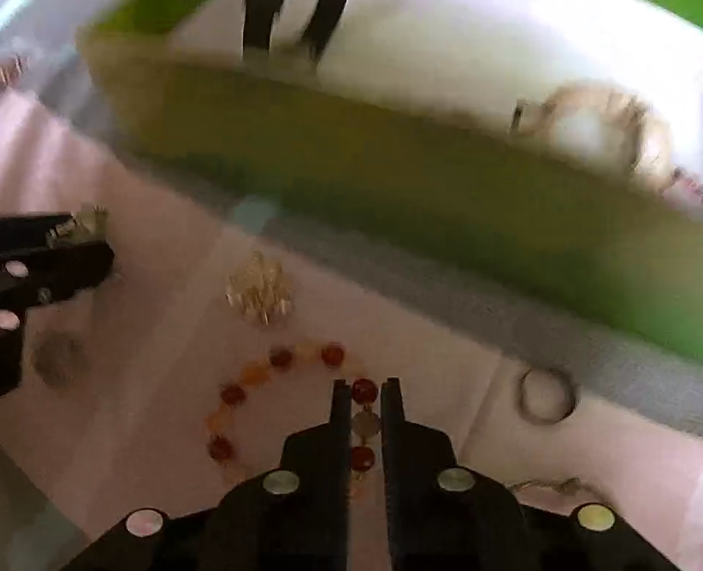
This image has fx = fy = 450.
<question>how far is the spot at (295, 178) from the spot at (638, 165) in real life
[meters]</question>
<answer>0.130 meters</answer>
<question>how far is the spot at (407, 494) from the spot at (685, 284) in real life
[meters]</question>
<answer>0.105 meters</answer>
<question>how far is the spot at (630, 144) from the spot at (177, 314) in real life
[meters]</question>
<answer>0.193 meters</answer>
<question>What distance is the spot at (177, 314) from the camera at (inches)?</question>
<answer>6.3 inches</answer>
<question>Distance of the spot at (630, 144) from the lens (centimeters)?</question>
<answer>15.6 centimeters</answer>
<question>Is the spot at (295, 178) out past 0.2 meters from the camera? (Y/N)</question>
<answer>N</answer>
